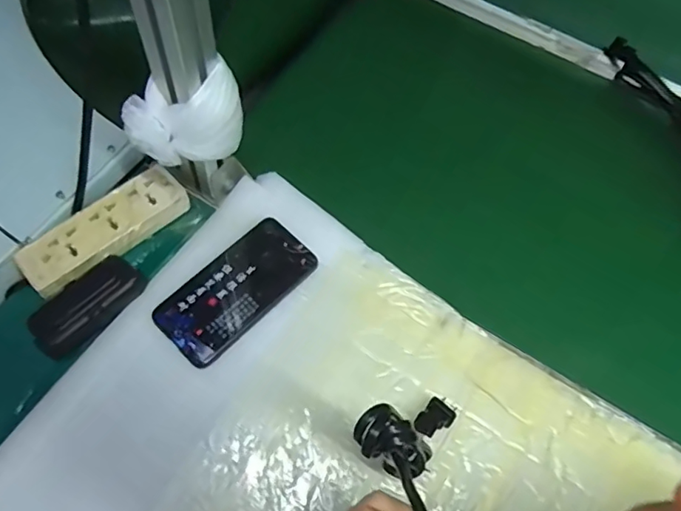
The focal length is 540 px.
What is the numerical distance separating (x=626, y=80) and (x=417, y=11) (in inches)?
11.06

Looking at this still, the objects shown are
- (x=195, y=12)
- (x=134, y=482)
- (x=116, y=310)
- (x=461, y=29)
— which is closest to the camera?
(x=195, y=12)

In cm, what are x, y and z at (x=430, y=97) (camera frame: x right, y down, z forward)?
(12.1, -21.1, 73.2)

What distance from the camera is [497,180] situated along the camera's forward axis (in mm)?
776

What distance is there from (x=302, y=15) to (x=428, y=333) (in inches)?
21.59

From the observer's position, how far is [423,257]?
0.78m

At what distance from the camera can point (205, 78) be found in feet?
1.43

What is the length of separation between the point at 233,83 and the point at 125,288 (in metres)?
0.21

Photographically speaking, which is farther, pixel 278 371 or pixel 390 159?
pixel 390 159

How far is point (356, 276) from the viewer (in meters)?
0.54

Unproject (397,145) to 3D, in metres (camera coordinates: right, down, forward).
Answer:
(0.078, -0.150, 0.742)

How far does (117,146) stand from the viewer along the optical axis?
22.27 inches

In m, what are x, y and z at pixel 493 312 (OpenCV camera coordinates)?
(0.222, 0.083, 0.792)

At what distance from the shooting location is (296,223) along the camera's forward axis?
551 millimetres

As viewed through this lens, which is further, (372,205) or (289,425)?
(372,205)

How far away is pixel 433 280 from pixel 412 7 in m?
0.37

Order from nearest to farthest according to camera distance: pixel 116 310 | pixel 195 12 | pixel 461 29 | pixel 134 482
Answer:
pixel 195 12 < pixel 134 482 < pixel 116 310 < pixel 461 29

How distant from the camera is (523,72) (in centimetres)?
72.6

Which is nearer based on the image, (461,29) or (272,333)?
(272,333)

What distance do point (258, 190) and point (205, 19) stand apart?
0.629 feet

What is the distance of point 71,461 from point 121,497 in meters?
0.05

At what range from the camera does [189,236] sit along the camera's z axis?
21.74 inches

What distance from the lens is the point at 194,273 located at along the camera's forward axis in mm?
526
